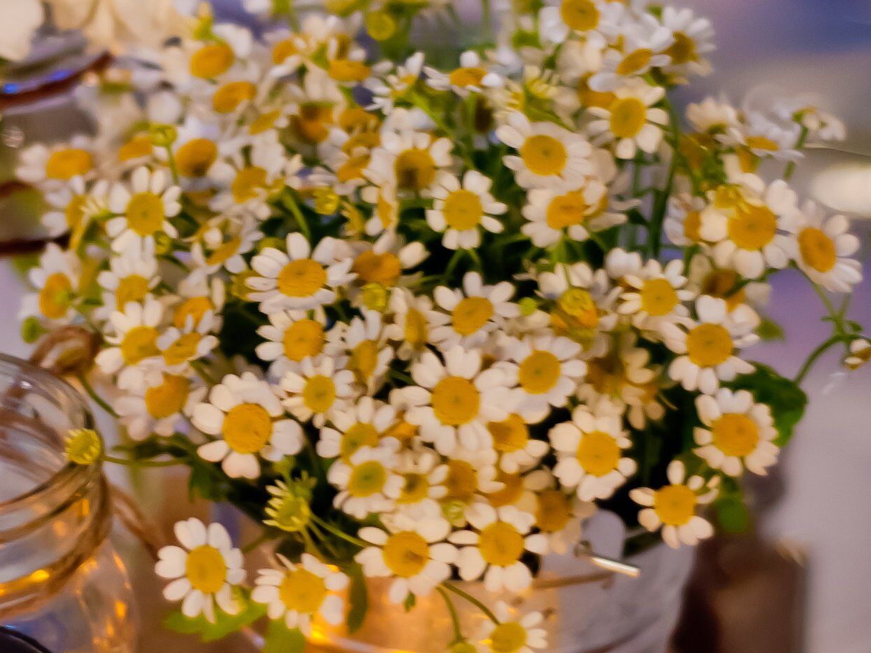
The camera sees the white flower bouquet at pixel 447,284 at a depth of 0.716m.
